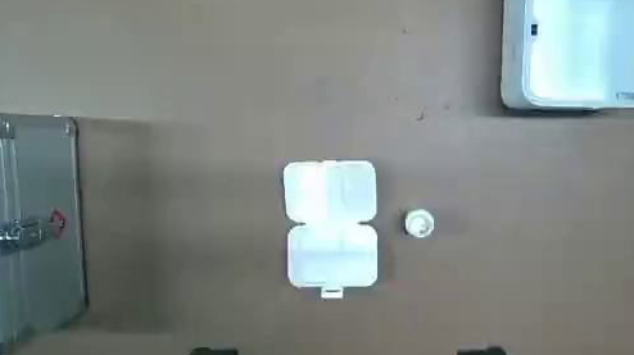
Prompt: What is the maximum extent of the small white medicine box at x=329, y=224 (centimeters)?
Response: 16.4 centimeters

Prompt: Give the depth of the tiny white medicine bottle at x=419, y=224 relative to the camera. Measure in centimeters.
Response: 57.5 centimeters

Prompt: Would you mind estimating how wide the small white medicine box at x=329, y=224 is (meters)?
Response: 0.099 meters

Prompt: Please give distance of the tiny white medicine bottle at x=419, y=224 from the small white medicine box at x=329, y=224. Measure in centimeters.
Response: 11.3 centimeters

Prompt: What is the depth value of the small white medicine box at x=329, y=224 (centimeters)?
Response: 61.0 centimeters

